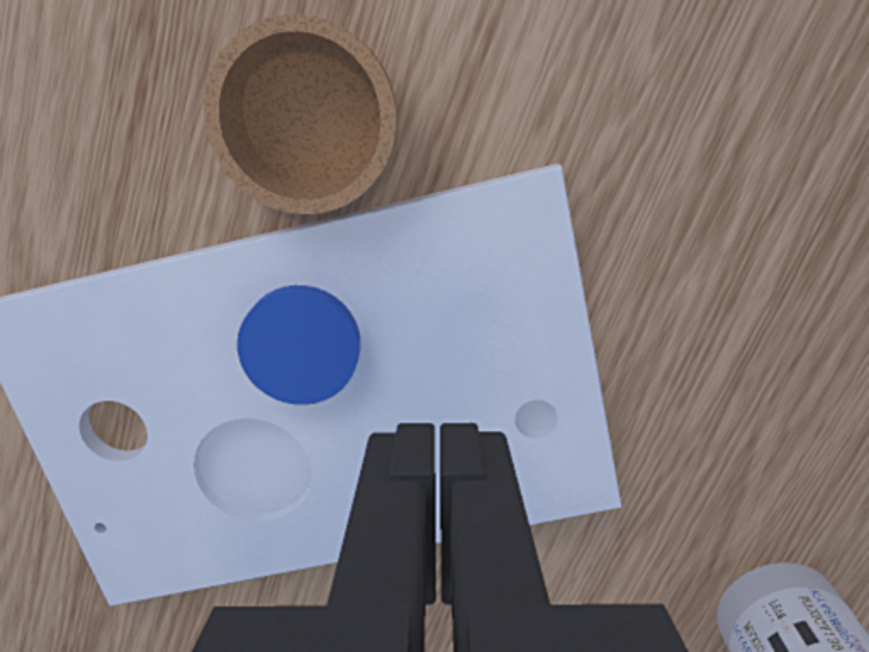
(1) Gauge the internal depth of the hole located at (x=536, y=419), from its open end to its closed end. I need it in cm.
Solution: 0.6
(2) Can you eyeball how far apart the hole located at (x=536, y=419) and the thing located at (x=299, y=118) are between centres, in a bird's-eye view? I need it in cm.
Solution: 13.5
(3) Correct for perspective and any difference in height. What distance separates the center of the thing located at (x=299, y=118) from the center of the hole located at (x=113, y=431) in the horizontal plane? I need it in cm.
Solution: 14.1
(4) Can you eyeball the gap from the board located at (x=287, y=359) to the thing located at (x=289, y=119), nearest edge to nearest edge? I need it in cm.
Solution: 0.7
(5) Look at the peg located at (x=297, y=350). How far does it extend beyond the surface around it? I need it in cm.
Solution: 0.9
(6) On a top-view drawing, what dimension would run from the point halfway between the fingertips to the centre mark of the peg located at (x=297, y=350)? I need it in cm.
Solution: 5.1
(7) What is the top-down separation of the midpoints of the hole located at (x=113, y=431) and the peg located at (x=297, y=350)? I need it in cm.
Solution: 8.3
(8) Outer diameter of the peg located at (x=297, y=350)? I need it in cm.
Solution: 4.3
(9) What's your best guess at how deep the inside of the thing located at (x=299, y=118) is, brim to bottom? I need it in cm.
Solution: 2.3
